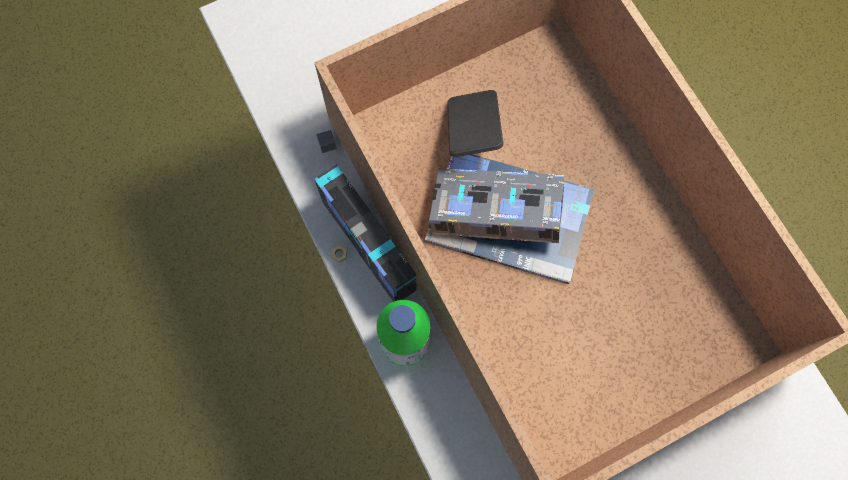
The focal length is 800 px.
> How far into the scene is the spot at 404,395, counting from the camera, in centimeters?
105.9
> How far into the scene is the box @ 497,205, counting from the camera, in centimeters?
106.2
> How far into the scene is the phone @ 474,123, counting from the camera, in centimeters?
110.0
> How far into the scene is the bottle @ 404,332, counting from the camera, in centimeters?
91.4
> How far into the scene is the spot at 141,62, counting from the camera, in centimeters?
218.6
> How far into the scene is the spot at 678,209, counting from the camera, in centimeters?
112.9
